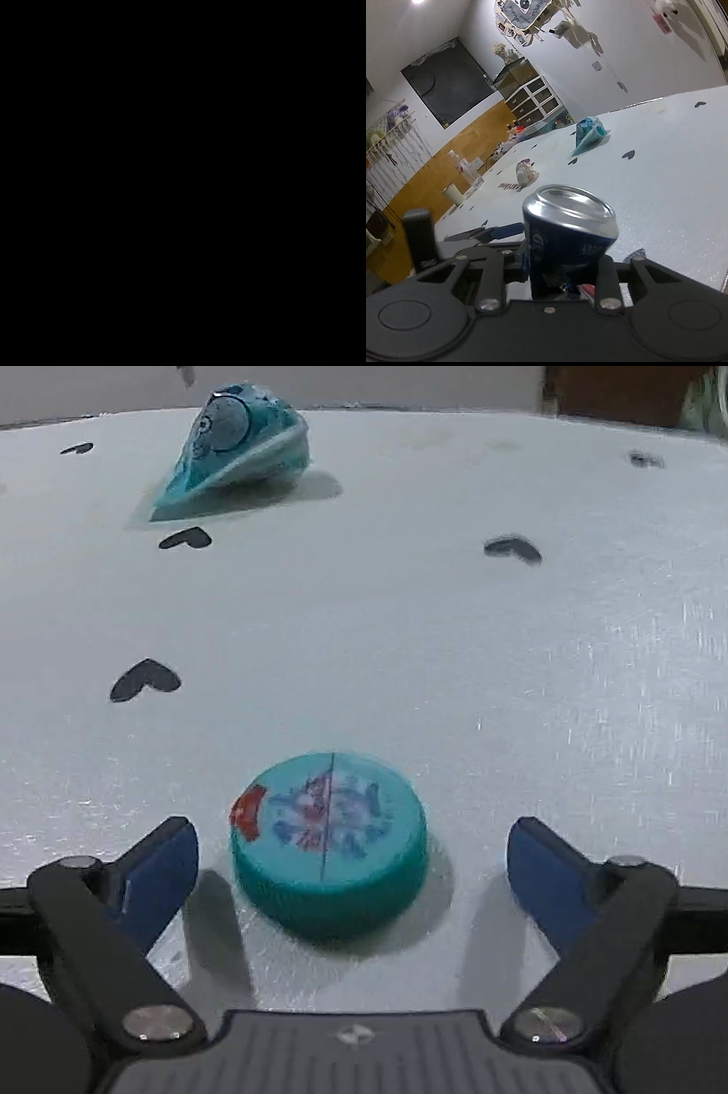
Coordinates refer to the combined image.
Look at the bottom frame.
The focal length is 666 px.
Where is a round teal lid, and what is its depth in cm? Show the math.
Position in the image: (329, 844)
Endpoints: (228, 845), (428, 845)
Apparent size = 428 − 228 = 200 px
True size ≈ 4.7 cm
Depth = focal length × true size / apparent size = 666 × 4.7 / 200 = 15.7 cm
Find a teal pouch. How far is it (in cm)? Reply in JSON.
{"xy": [236, 457], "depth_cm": 34.2}
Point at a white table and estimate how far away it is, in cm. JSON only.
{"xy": [621, 650], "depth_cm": 23.7}
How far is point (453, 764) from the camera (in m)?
0.19
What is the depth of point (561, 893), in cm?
11.4
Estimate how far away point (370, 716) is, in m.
0.21
